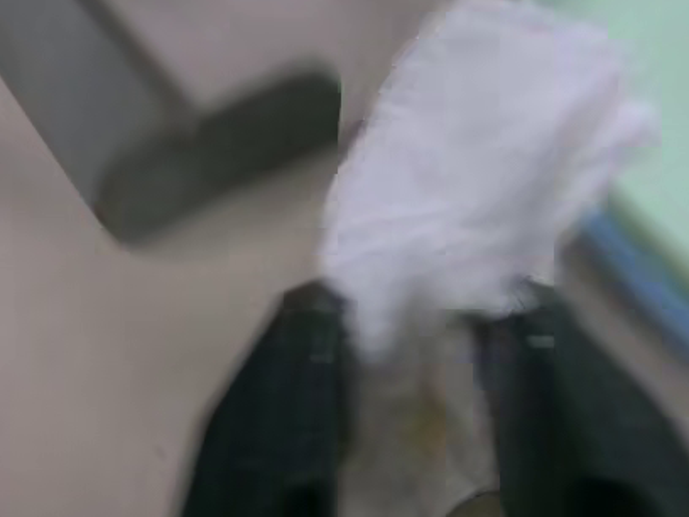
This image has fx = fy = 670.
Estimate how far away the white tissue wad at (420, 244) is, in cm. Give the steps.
Real size ≈ 3.2 cm
Endpoints: (326, 201), (527, 293)
Apparent size = sqrt((527 - 326)^2 + (293 - 201)^2) = 221 px
Distance = focal length * real size / apparent size = 670 * 3.2 / 221 = 9.7 cm
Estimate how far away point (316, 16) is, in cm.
17.4
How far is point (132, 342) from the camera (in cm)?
12.1
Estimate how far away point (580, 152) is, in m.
0.095
